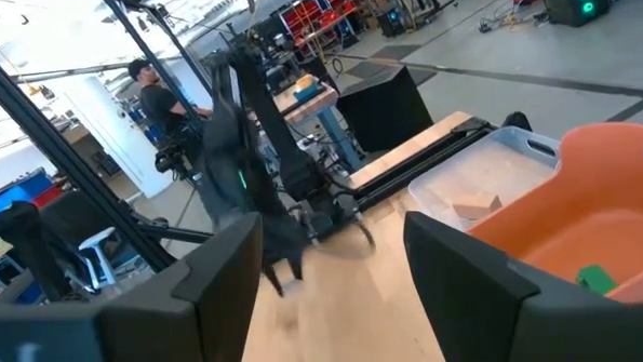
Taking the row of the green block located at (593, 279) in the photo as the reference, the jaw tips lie above it.
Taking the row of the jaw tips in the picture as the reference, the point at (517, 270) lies below it.
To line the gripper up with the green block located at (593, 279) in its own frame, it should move 27cm to the right and 17cm down.
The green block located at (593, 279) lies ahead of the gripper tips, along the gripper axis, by 18cm.
